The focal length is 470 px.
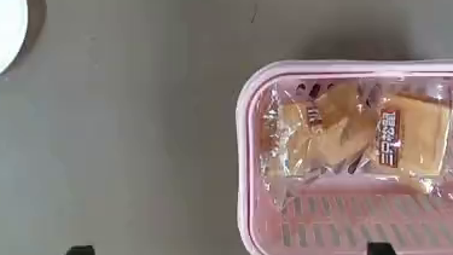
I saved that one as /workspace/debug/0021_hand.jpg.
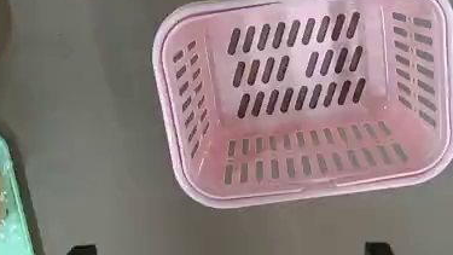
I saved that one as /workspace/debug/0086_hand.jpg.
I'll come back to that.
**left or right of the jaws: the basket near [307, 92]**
right

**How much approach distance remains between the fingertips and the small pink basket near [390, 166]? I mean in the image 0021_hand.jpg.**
approx. 30.9 cm

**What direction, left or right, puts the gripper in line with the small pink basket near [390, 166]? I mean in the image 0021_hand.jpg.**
right

